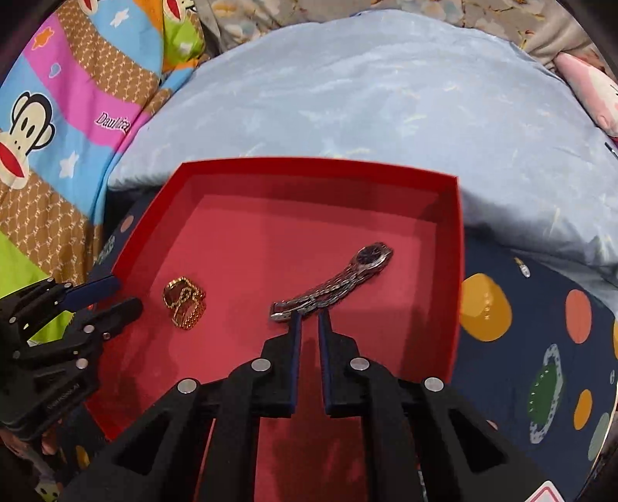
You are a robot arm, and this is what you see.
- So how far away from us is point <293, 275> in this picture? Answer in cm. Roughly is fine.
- 17 centimeters
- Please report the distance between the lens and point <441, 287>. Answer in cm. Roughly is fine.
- 13 centimeters
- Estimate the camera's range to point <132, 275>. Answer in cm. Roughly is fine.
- 17 centimeters
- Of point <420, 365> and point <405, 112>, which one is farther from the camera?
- point <405, 112>
